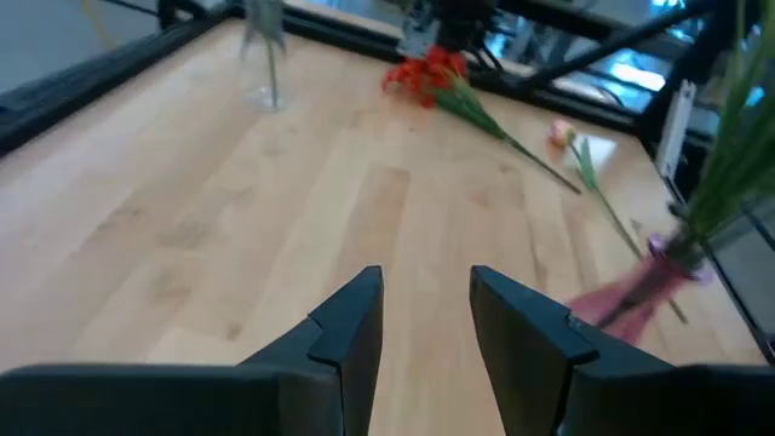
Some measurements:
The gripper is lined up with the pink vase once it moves 13.3 cm to the right and 8.0 cm down.
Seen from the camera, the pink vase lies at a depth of 24.6 cm.
